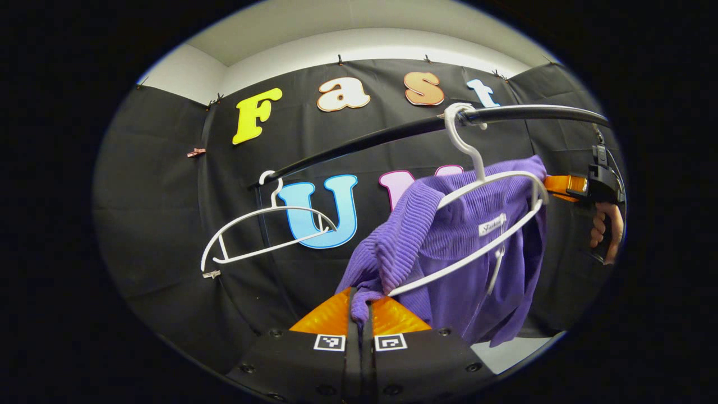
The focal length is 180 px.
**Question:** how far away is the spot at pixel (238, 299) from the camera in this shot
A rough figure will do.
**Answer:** ~709 millimeters

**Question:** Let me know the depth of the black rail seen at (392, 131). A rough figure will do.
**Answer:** ~188 millimeters

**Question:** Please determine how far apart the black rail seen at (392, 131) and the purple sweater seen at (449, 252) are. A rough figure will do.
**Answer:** ~161 millimeters

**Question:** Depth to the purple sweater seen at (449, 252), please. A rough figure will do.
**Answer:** ~153 millimeters

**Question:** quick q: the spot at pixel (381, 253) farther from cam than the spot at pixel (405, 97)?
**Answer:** nope

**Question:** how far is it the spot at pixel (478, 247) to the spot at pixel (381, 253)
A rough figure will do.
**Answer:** ~120 millimeters

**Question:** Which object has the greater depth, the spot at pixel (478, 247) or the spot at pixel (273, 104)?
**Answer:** the spot at pixel (273, 104)

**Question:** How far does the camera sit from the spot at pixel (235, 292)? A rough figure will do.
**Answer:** ~710 millimeters

